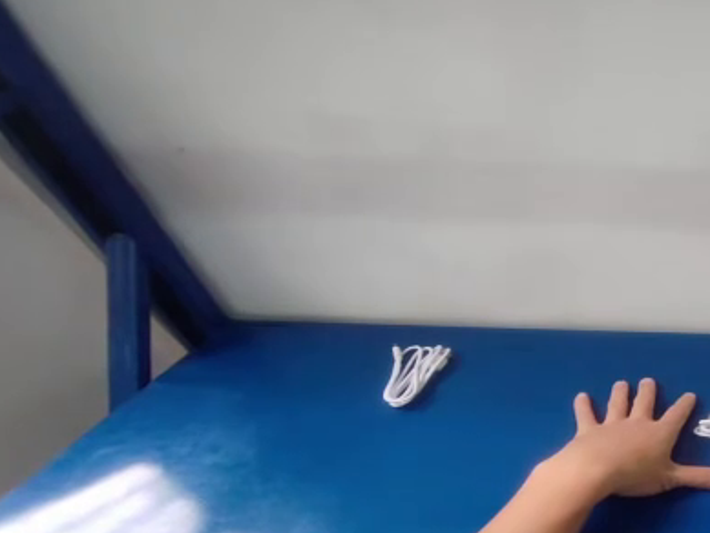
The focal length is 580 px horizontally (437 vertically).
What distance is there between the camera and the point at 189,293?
737mm

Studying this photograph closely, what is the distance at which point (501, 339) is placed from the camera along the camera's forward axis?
0.60 meters

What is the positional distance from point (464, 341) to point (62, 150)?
14.99 inches

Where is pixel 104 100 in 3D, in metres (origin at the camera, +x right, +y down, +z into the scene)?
(-0.168, -0.169, 0.644)

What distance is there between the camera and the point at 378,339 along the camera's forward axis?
2.171ft

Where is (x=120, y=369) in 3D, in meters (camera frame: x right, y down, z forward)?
(-0.199, 0.136, 0.736)

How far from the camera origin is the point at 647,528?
1.123 ft

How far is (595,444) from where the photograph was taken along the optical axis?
0.38 m

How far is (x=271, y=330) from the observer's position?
2.402 ft

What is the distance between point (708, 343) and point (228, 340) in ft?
1.64

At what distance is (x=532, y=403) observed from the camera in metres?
0.52

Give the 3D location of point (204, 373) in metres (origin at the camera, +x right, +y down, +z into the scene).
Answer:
(-0.130, 0.141, 0.705)

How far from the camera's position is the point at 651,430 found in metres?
0.39

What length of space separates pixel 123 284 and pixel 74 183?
121 millimetres

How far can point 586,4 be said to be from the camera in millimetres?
408
